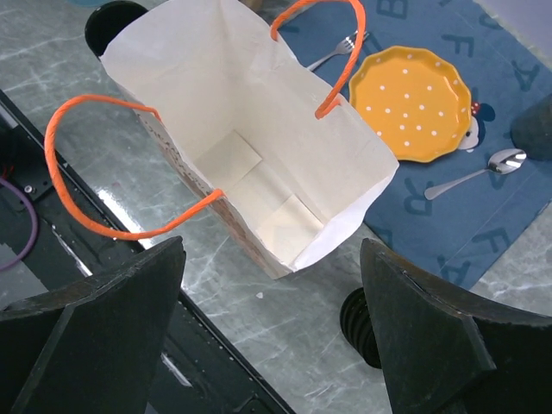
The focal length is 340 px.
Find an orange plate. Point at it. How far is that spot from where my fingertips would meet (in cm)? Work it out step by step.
Where the fingertips would meet: pixel (270, 247), depth ≈ 14.9 cm
Orange plate: pixel (410, 95), depth ≈ 54.1 cm
Ahead = object depth - fingertip depth = 54.1 - 14.9 = 39.2 cm
Right of the fingertips ≈ 21.1 cm
Down from the fingertips ≈ -19.5 cm
Total distance = sqrt(ahead^2 + right^2 + down^2) = sqrt(39.2^2 + 21.1^2 + (-19.5)^2) = 48.6 cm
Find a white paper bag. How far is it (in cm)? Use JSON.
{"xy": [299, 177], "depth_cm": 44.5}
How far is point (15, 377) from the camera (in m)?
0.060
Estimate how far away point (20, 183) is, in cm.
48.6
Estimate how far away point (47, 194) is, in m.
0.491
